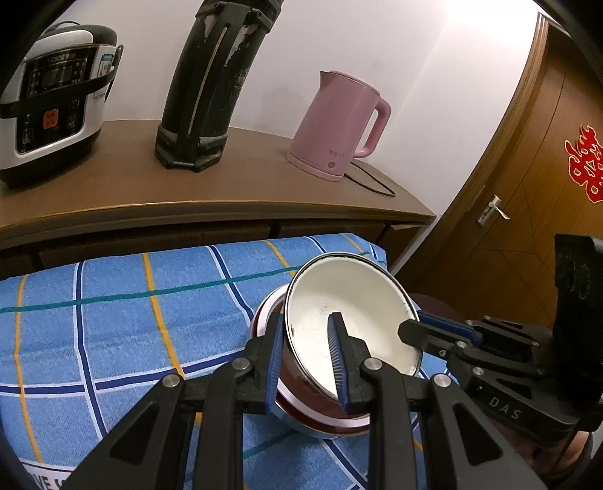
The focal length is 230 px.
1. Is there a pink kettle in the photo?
Yes, there is a pink kettle on the brown wooden surface.
2. How far away from the viewer does the blue checked cloth located at (x=112, y=316) sit?
Roughly 14.3 cm from the viewpoint.
3. Compared with pixel (x=277, y=99), is the spot located at (x=320, y=411) farther from the camera? Reply YES or NO.
NO
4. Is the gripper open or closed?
Partly open, with a gap between the fingers.
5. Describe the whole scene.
A black gripper is at a white bowl with a dark rim, which is tilted above other dishware on a blue checked cloth. Behind it, a brown wooden surface holds a rice cooker, a tall black container and a pink kettle. A brown wooden door with a red decoration is on the right.
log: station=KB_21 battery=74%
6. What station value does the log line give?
The log line gives the station as KB_21.
7. If I'm looking through this camera, how far away is the white enamel bowl located at (x=354, y=313)?
I'd say 18.5 cm.
8. What's the camera depth reading for pixel (x=129, y=179)?
Pixel (x=129, y=179) sits about 21.1 cm away.
